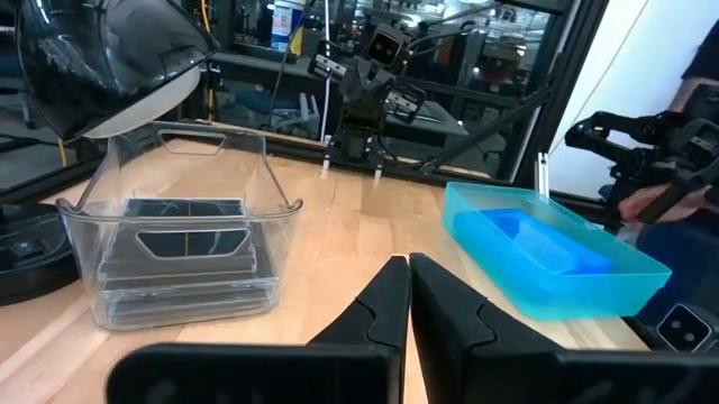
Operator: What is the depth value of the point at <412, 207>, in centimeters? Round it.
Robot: Approximately 65 cm.
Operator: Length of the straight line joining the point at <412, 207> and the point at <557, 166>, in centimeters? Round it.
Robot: About 42 cm, straight-line.
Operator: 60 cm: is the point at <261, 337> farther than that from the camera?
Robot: No.
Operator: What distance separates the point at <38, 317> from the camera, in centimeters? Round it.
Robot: Looks like 28 cm.
